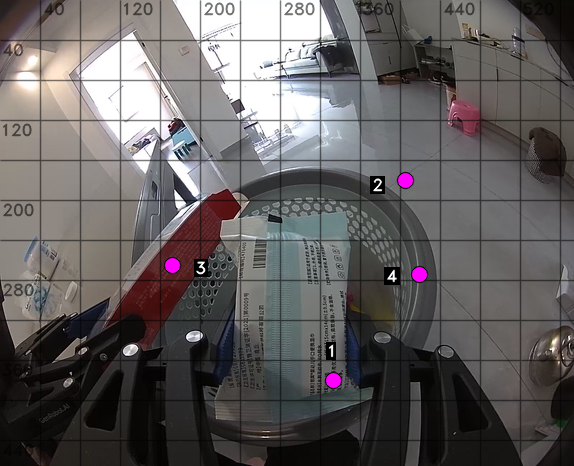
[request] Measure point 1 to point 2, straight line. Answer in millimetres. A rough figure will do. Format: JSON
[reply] {"value_mm": 1362}
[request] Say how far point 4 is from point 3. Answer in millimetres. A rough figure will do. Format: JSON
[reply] {"value_mm": 167}
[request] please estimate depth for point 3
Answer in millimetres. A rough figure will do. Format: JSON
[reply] {"value_mm": 140}
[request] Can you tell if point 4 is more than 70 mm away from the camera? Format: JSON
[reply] {"value": true}
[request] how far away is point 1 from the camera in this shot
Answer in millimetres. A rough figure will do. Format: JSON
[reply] {"value_mm": 84}
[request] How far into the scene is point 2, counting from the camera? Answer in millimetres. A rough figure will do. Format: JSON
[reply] {"value_mm": 1170}
